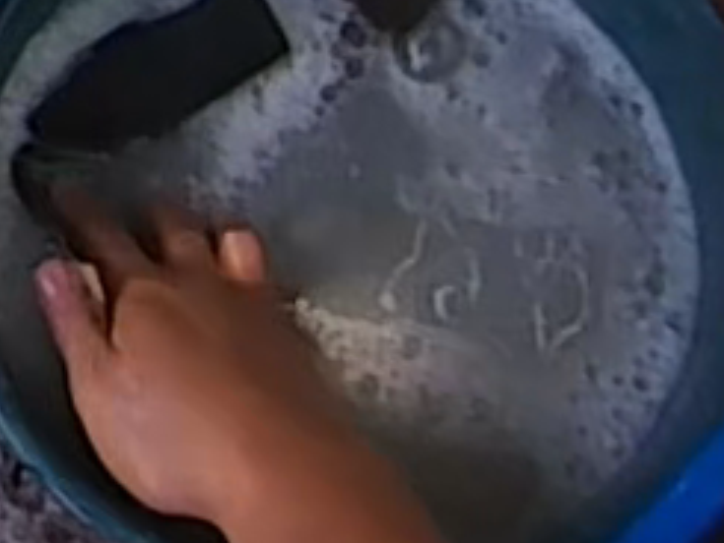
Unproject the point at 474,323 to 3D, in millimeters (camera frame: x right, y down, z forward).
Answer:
(43, 20, 711)

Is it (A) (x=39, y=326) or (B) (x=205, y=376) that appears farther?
(A) (x=39, y=326)

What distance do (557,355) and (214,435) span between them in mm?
168

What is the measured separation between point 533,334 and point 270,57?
0.512 feet

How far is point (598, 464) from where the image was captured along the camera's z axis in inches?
27.63

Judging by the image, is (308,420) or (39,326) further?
(39,326)

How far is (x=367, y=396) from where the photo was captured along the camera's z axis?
70.2 centimetres

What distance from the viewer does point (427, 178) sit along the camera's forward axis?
73.2 centimetres

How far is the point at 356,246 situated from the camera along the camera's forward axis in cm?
72.1

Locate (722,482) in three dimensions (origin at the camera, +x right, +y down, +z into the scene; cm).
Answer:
(11.6, 6.8, 60.2)

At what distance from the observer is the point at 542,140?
73.9 centimetres

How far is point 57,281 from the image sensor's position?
66.0 centimetres

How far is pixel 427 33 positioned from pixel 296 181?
86 mm

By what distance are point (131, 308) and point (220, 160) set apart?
0.354ft

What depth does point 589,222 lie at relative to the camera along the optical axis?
2.391 ft

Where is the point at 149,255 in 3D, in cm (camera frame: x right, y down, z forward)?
(-8.1, -0.6, 67.1)

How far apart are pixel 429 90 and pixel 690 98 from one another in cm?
10.3

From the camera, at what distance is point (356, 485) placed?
0.592m

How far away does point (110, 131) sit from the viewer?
0.721m

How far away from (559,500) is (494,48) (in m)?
0.189
